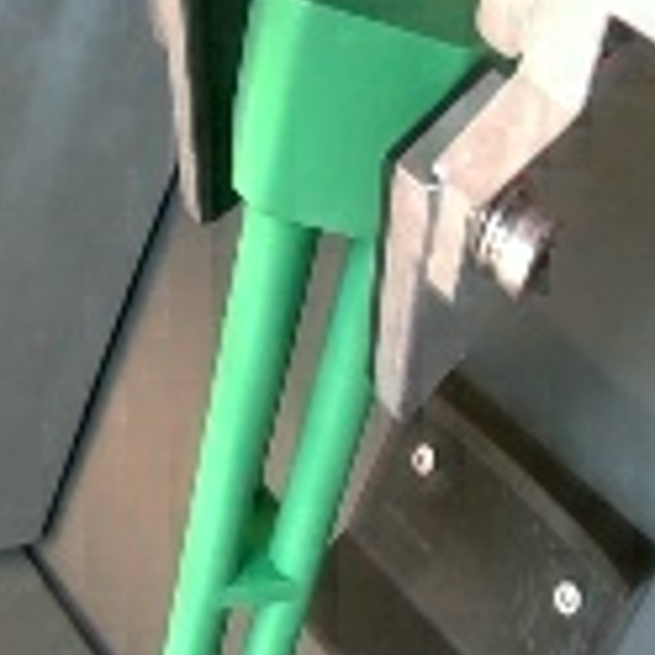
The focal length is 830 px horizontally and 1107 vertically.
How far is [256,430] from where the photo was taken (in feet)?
0.50

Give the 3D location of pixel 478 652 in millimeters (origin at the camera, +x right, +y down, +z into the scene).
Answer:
(66, 107, 358)

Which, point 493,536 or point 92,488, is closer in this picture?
point 493,536

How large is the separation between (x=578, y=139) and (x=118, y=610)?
1.035 feet

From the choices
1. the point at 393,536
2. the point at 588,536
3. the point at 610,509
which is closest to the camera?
the point at 588,536

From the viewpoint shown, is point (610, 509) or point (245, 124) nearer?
point (245, 124)

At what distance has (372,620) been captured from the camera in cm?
36.8

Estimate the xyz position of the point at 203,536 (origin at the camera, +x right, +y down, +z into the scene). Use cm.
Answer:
(-2.5, 3.2, 16.3)

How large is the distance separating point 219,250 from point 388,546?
15.3 centimetres

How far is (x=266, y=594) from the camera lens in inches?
6.67

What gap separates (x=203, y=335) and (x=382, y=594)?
0.489ft

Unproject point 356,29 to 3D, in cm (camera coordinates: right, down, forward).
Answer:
(0.4, -3.0, 11.6)

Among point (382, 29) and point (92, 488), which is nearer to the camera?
point (382, 29)

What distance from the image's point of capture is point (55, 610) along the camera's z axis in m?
0.49

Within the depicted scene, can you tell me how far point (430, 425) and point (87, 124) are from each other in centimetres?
22.3

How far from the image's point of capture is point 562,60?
0.318ft

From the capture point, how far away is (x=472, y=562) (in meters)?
0.36

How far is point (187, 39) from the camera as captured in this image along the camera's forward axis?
0.435 feet

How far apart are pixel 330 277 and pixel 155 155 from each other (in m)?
0.12

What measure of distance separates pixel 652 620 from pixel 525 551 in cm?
5.3

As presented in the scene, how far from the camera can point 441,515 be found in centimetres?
37.0

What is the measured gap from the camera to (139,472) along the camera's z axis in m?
0.47

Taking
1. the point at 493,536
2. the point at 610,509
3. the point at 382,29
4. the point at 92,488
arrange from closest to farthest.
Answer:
the point at 382,29
the point at 610,509
the point at 493,536
the point at 92,488
